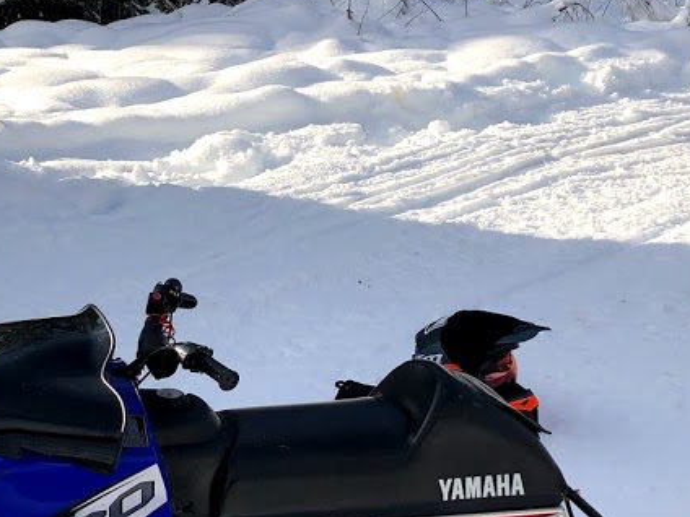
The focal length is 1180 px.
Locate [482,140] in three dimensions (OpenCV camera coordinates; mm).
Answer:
(693, -603, 6215)

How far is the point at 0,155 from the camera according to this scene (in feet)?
18.5

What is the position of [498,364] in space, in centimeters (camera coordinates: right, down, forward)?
(38, 27, 304)

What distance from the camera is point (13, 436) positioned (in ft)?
6.52

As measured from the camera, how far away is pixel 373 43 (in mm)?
8300

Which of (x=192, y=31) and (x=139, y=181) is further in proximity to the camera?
(x=192, y=31)

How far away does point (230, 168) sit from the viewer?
5.67 m

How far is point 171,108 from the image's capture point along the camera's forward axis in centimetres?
648

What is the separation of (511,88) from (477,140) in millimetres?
888

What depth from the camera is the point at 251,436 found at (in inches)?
92.3

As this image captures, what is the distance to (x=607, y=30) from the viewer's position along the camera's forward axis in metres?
8.55

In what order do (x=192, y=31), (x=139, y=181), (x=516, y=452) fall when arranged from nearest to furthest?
1. (x=516, y=452)
2. (x=139, y=181)
3. (x=192, y=31)

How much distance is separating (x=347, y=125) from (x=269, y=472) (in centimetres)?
411

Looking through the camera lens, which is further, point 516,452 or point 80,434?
point 516,452

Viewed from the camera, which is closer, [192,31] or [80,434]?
[80,434]

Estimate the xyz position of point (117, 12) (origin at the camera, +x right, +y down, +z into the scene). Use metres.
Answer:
(-2.61, -2.84, 13.41)

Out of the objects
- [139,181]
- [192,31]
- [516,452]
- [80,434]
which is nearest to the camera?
[80,434]

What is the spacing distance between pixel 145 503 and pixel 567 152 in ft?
14.2

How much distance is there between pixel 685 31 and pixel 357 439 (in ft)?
21.6

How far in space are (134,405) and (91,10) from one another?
453 inches

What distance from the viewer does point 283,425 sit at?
2379 mm

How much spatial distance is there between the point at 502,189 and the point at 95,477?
146 inches

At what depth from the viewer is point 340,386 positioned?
282 centimetres
